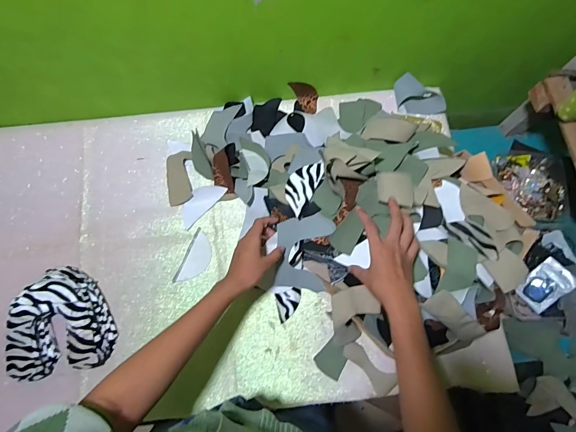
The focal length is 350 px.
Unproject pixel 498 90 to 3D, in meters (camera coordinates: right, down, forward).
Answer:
(0.485, -0.289, 0.815)

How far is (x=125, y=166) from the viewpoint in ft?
2.395

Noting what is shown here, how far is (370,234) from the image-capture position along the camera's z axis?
0.532m

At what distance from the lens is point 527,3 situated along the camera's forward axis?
61.5 cm

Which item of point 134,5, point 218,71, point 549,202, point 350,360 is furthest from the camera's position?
point 549,202

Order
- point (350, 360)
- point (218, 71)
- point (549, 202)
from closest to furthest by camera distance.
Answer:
point (350, 360), point (218, 71), point (549, 202)

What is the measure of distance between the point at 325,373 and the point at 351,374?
4.6 cm

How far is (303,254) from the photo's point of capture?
639 mm

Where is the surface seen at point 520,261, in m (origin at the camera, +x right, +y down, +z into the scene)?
(0.370, 0.073, 0.564)

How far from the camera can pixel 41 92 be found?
69.4 centimetres

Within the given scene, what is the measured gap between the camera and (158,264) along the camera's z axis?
678mm

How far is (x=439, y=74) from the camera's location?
76.9 centimetres

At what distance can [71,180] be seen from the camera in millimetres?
723

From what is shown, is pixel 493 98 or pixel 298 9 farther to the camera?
pixel 493 98

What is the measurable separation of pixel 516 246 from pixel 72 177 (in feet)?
2.759

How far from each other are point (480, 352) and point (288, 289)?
364 mm

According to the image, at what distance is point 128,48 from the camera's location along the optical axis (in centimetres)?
62.8

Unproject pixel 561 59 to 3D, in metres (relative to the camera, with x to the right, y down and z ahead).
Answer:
(0.548, -0.314, 0.708)

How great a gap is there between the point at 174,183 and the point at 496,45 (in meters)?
0.701

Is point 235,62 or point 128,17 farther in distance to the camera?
point 235,62

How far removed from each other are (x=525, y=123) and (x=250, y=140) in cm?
68.1

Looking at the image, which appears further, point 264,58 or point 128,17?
point 264,58

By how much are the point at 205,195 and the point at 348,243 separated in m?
0.304
